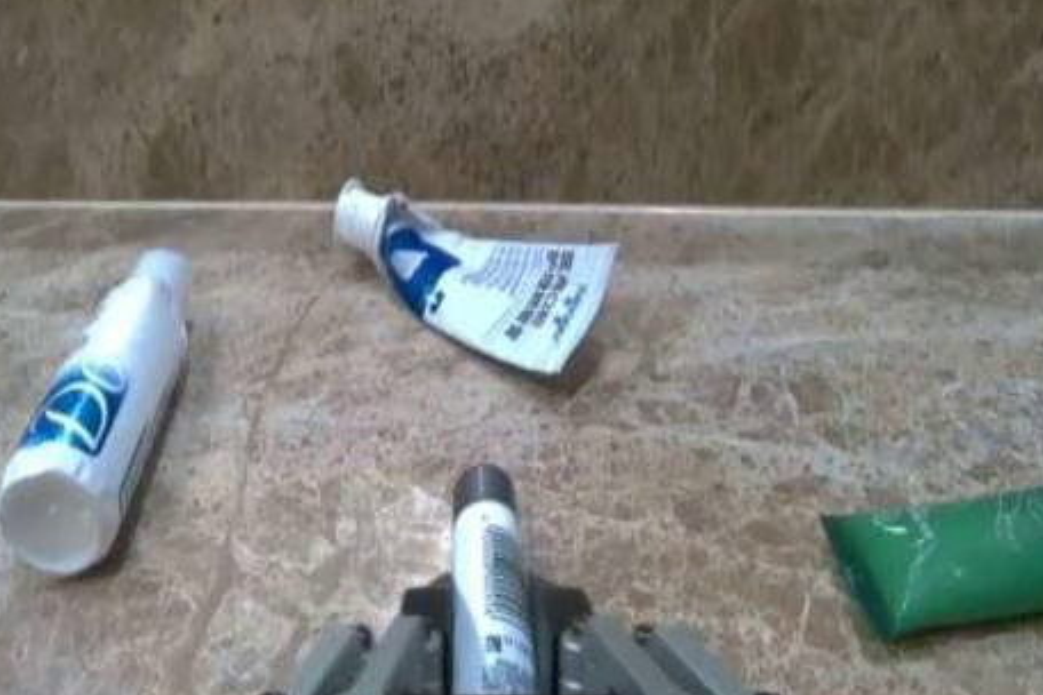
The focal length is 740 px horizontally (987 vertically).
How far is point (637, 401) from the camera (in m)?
0.294
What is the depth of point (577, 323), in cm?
29.9
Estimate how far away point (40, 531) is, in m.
0.241
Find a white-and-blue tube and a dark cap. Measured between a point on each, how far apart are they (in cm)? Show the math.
White-and-blue tube: pixel (518, 300), depth ≈ 32.5 cm
Dark cap: pixel (481, 483), depth ≈ 23.3 cm
Gap in the image plane ≈ 5.3 cm
Depth gap = 32.5 − 23.3 = 9.2 cm
Total distance = √(gap in the image plane² + depth gap²) = √(5.3² + 9.2²) = 10.6 cm
